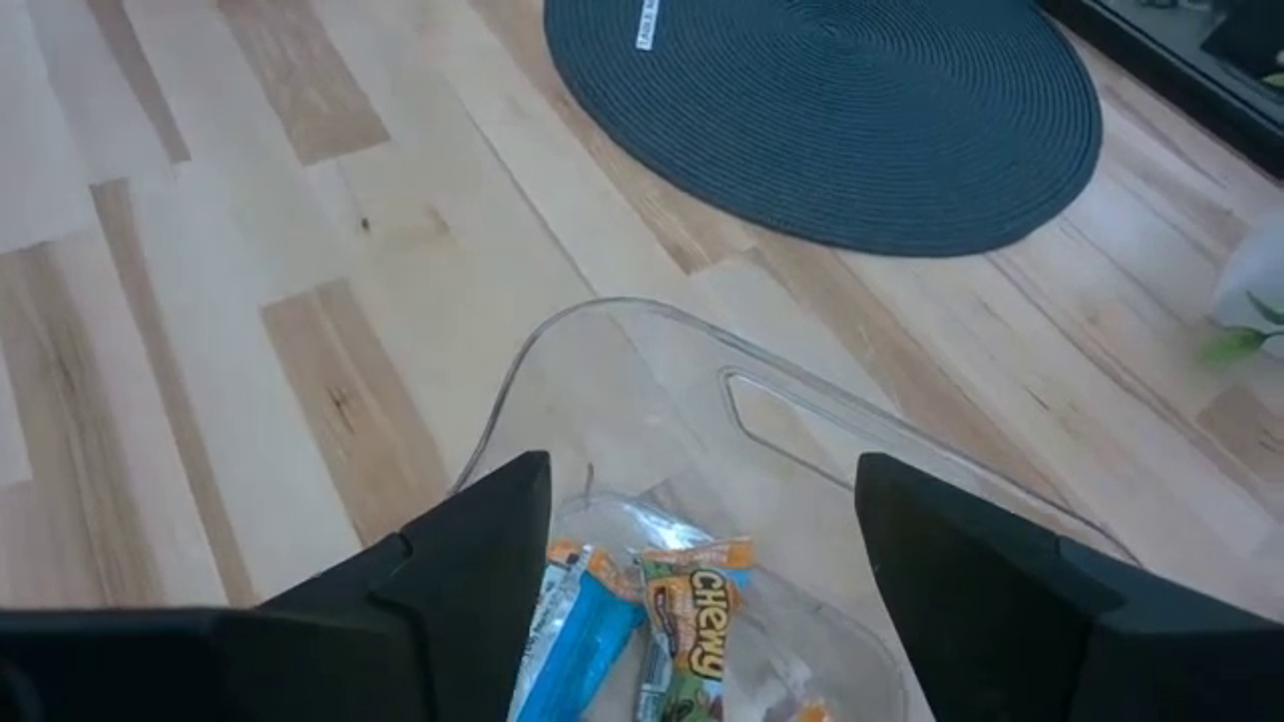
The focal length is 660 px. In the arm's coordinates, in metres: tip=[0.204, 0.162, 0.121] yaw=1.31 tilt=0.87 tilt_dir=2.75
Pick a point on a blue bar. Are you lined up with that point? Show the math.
Blue bar: at (584, 632)
Where the gripper would land if it went straight down: (618, 601)
Offset right in the image ≈ -0.011 m
Offset up in the image ≈ -0.011 m
Image right, in the arm's axes = (cos(yaw), sin(yaw)) = (cos(1.31), sin(1.31)) = (0.258, 0.966)
Image up, in the arm's axes = (-sin(yaw), cos(yaw)) = (-0.966, 0.258)
Move = offset right · image right + offset up · image up = -0.011 · (0.258, 0.966) + (-0.011) · (-0.966, 0.258) = (0.008, -0.013) m
Goal = tip + move = (0.204, 0.162) + (0.008, -0.013) = (0.212, 0.149) m
Distance to move = √(0.008² + (-0.013)²) = 0.015 m
Lined up (within 0.02 m)? 0.015 < 0.02, so yes
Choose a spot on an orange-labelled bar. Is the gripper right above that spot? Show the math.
Orange-labelled bar: at (693, 622)
Where the gripper would land if it went straight down: (618, 601)
Offset right in the image ≈ 0.023 m
Offset up in the image ≈ -0.007 m
Image right, in the arm's axes = (cos(yaw), sin(yaw)) = (cos(1.31), sin(1.31)) = (0.258, 0.966)
Image up, in the arm's axes = (-sin(yaw), cos(yaw)) = (-0.966, 0.258)
Move = offset right · image right + offset up · image up = 0.023 · (0.258, 0.966) + (-0.007) · (-0.966, 0.258) = (0.013, 0.020) m
Goal = tip + move = (0.204, 0.162) + (0.013, 0.020) = (0.217, 0.182) m
Distance to move = √(0.013² + 0.020²) = 0.024 m
Lined up (within 0.02 m)? 0.024 ≥ 0.02, so no
